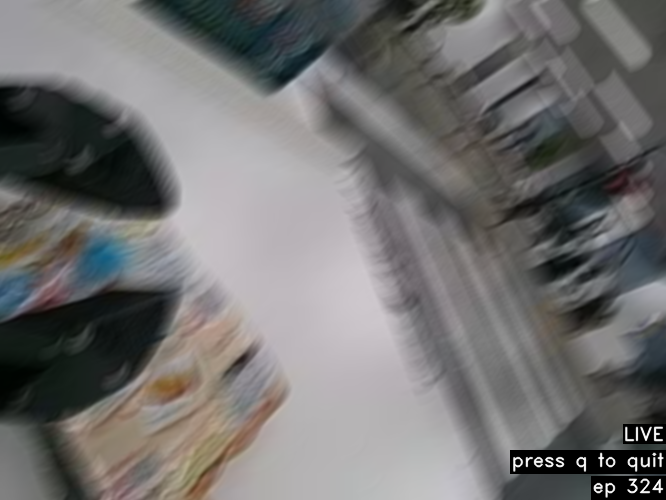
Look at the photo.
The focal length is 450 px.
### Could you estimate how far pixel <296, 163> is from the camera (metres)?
0.66

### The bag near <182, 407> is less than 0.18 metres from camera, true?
nope

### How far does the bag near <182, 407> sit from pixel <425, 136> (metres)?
6.52

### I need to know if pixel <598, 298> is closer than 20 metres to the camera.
yep

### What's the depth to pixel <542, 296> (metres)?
7.08

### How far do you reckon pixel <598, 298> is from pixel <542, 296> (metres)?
2.98

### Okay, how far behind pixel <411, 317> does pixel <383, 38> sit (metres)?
4.72

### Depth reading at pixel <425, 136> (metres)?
6.39

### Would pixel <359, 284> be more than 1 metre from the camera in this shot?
nope

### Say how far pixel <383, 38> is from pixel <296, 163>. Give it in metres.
7.67

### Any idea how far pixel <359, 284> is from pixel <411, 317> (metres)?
2.22

